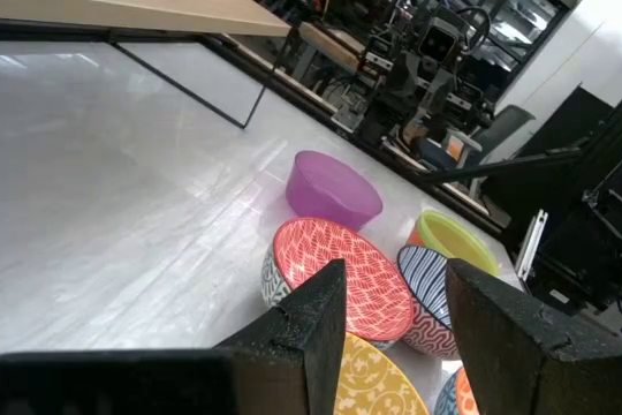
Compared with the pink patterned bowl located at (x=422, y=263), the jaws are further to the left in the image.
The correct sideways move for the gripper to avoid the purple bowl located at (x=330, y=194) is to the right.
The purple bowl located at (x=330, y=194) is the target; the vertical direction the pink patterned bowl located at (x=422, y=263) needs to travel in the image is up.
